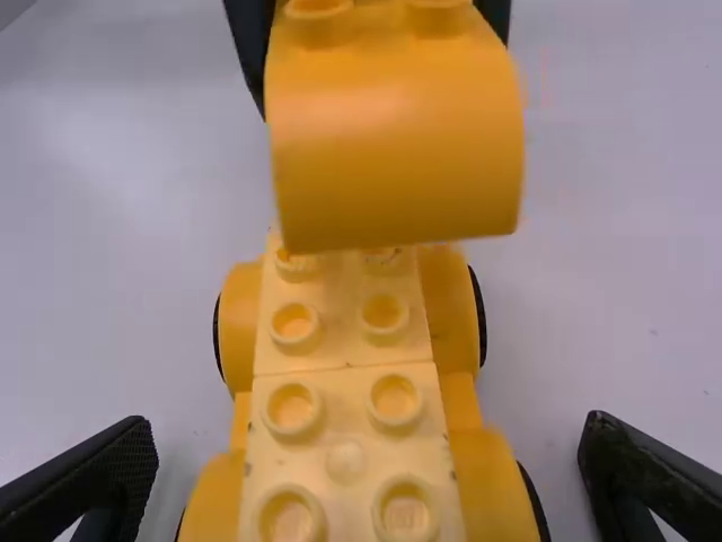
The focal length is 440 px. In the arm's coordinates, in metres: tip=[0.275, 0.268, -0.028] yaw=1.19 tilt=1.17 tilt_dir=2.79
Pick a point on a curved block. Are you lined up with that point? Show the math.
Curved block: pixel (395, 136)
Going straight down, the gripper lands at: (365, 438)
Error right in the image ≈ 0.007 m
Error up in the image ≈ 0.012 m
Image right, in the arm's axes = (cos(yaw), sin(yaw)) = (cos(1.19), sin(1.19)) = (0.372, 0.928)
Image up, in the arm's axes = (-sin(yaw), cos(yaw)) = (-0.928, 0.372)
Move = error right * image right + error up * image up = 0.007 * (0.372, 0.928) + 0.012 * (-0.928, 0.372) = (-0.009, 0.011) m
Goal = tip + move = (0.275, 0.268) + (-0.009, 0.011) = (0.266, 0.279) m
Length of the move = sqrt((-0.009)^2 + 0.011^2) = 0.014 m
Lined up (within 0.02 m)? 0.014 < 0.02, so yes
